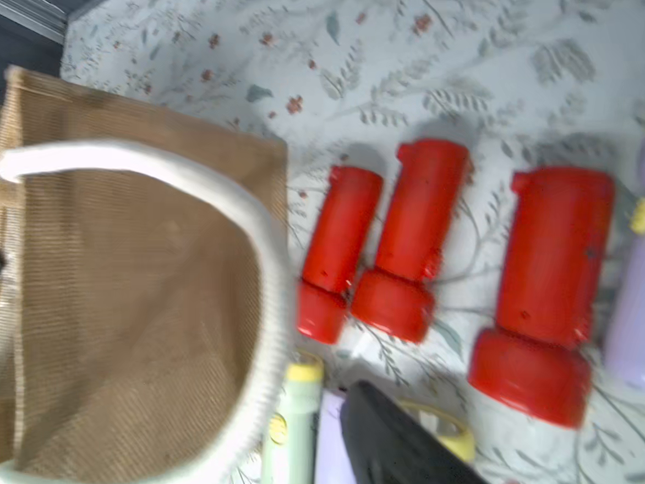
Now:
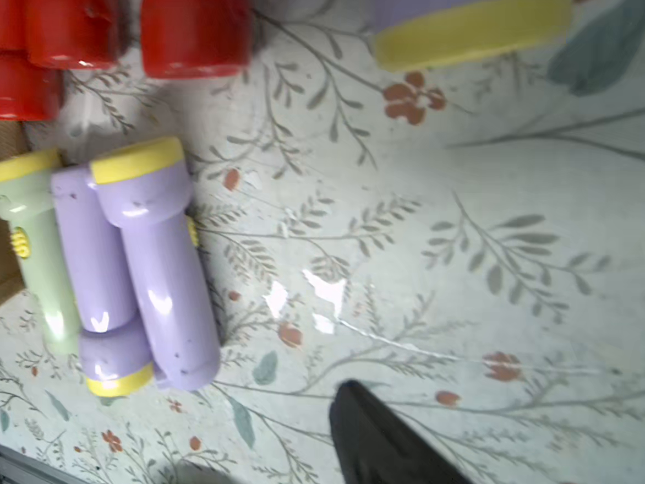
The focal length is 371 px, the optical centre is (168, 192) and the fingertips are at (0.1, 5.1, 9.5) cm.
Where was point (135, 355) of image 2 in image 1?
out of view
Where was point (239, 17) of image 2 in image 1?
[579, 391]
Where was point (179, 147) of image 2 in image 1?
[472, 443]
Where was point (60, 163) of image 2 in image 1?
[324, 376]
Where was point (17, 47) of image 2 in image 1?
[333, 290]
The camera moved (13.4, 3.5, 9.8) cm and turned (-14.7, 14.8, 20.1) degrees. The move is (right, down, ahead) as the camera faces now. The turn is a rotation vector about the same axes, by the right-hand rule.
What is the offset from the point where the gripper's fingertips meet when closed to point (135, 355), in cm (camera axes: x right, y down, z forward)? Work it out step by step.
Match in image 1: out of view, so can't triangulate
Depth ≈ 20.4 cm
Right of the camera ≈ -1.8 cm
Down from the camera ≈ 8.4 cm
From the fingertips = (right, down, depth) − fingertips = (-1.8, 8.4, 20.4) − (0.1, 5.1, 9.5) = (-1.9, 3.3, 10.9) cm
Between the fingers? no
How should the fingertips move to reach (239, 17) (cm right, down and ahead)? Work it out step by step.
Match in image 1: (579, 391)
Lens distortion: small
With the camera's turn undone = (579, 391) rotated by (14.7, -14.8, -20.1) degrees = (415, 157)
Parallax in x = 415 − 239 = 176 px
Pixels from centre = 415 − 168 = 247 px
Depth = (focal length × move right − pixels from centre × move ahead) / parallax = (371 × 13.4 − 247 × 9.8) / 176 = (4971.4 − 2420.6) / 176 = 2550.8 / 176 = 14.5 cm
Right of the camera ≈ 2.8 cm
Down from the camera ≈ -6.4 cm
From the fingertips = (right, down, depth) − fingertips = (2.8, -6.4, 14.5) − (0.1, 5.1, 9.5) = (2.7, -11.5, 5.0) cm
Between the fingers? no
